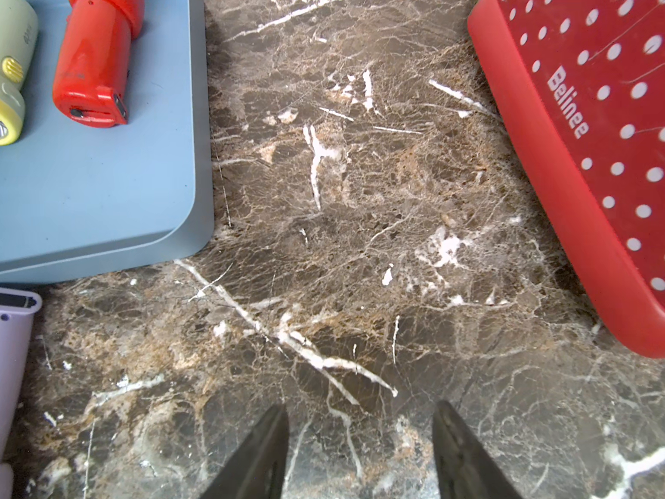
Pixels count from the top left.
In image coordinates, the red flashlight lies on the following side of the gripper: left.
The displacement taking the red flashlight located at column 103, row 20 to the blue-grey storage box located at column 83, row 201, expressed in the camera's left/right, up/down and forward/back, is 0.01 metres to the left, 0.13 metres down and 0.01 metres back.
